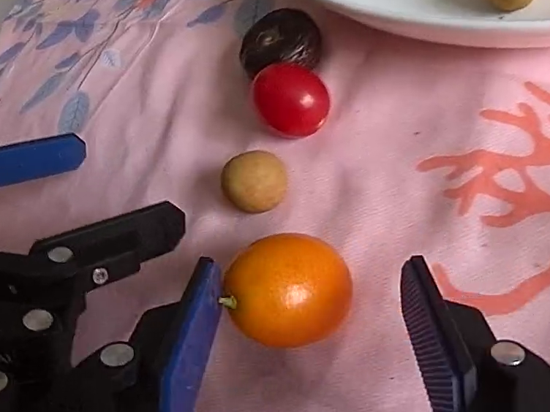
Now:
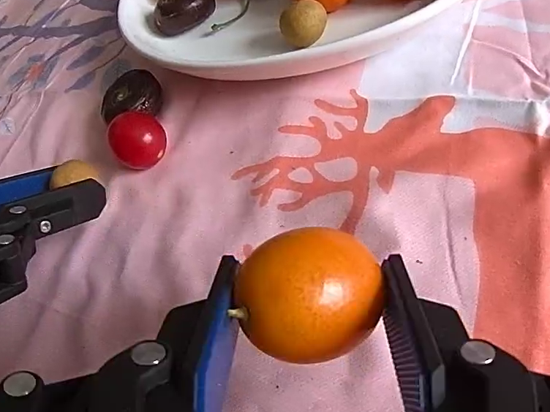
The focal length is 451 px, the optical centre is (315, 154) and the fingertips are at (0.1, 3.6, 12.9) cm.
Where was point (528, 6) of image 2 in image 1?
out of view
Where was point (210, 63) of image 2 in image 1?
[389, 13]
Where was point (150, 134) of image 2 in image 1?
[310, 96]
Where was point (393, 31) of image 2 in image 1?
out of view
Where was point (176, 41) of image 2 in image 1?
out of view
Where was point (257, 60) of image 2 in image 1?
[454, 21]
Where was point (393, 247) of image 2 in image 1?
out of view
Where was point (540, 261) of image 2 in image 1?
out of view
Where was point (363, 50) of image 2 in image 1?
out of view
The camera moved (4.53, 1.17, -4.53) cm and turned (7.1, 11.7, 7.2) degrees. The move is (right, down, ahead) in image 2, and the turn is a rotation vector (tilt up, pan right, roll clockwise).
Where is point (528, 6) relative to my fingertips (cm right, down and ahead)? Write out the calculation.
In image 1: out of view, so can't triangulate
Estimated depth ~ 23.0 cm
Right of the camera ~ 12.3 cm
Down from the camera ~ -8.6 cm
From the fingertips = (right, down, depth) - fingertips = (12.3, -8.6, 23.0) - (0.1, 3.6, 12.9) = (12.2, -12.2, 10.1) cm
Between the fingers? no
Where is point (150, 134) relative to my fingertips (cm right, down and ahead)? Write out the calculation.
In image 1: (310, 96)
Lens distortion: too large to triangulate
Estimated depth ~ 21.5 cm
Right of the camera ~ -8.3 cm
Down from the camera ~ -1.0 cm
From the fingertips = (right, down, depth) - fingertips = (-8.3, -1.0, 21.5) - (0.1, 3.6, 12.9) = (-8.4, -4.6, 8.6) cm
Between the fingers? no
